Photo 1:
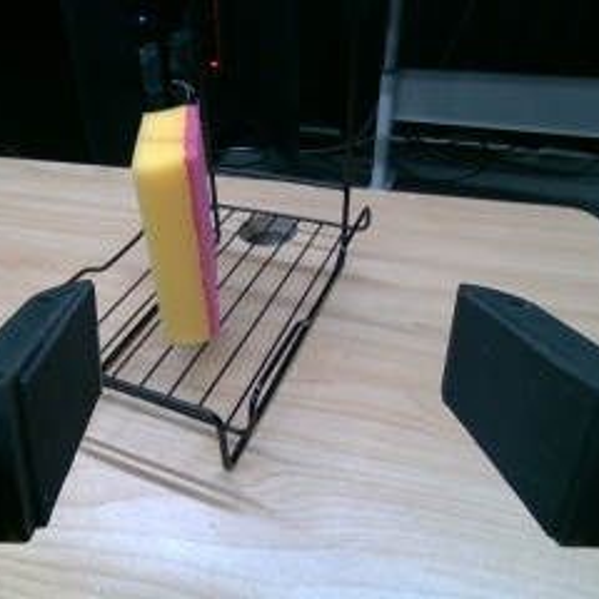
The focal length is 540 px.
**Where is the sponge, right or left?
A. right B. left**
B

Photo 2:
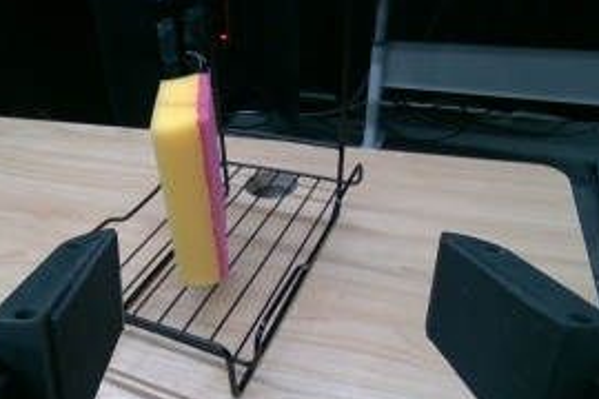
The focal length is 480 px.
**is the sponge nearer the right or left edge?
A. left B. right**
A

